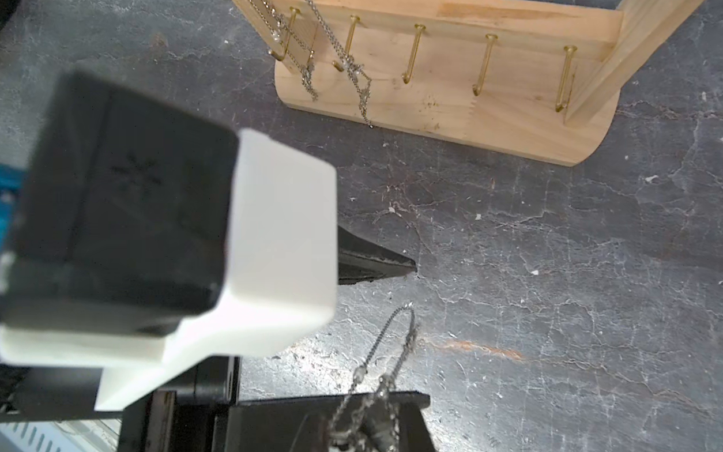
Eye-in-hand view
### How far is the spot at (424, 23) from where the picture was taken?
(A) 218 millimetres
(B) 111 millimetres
A

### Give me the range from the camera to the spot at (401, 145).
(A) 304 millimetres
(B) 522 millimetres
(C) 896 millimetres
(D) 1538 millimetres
A

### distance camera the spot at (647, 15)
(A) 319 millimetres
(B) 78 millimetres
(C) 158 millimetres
C

